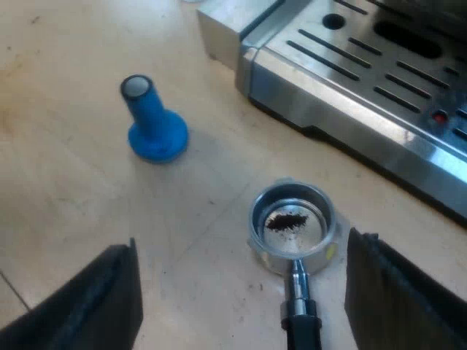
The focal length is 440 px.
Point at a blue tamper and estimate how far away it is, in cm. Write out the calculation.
Position in the image: (152, 122)
Endpoints: (119, 87), (177, 158)
Apparent size = sqrt((177 - 119)^2 + (158 - 87)^2) = 92 px
Actual size: about 7.4 cm
Depth = focal length * actual size / apparent size = 440 * 7.4 / 92 = 35.4 cm
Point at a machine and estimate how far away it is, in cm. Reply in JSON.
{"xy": [226, 25], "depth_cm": 37.7}
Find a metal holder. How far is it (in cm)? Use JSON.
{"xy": [293, 226], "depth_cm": 31.4}
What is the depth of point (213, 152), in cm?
37.6
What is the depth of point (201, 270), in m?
0.325
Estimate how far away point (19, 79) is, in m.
0.443
